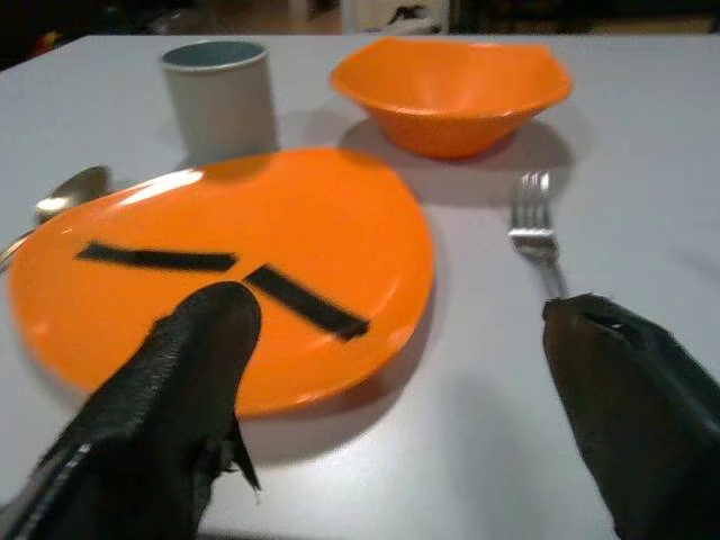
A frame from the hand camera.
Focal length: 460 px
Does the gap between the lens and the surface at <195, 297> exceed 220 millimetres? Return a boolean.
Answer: false
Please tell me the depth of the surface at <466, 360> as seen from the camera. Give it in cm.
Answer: I'd estimate 22.1 centimetres.
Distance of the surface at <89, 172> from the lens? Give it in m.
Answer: 0.343 metres.
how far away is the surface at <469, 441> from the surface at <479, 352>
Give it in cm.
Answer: I get 4.8 centimetres.
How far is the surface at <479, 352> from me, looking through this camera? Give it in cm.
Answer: I'd estimate 22.5 centimetres.
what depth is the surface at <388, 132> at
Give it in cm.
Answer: Around 37.4 centimetres.
